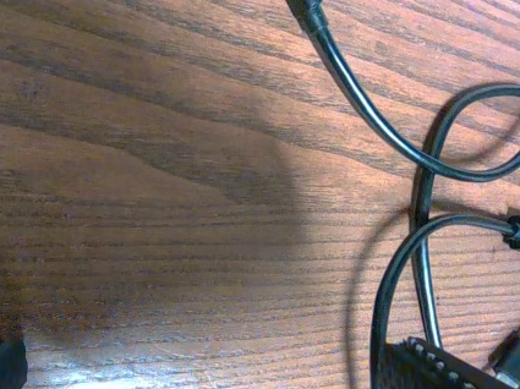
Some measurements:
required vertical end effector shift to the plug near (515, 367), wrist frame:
59 mm down
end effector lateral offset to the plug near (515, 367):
134 mm right
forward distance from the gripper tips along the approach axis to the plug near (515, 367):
53 mm
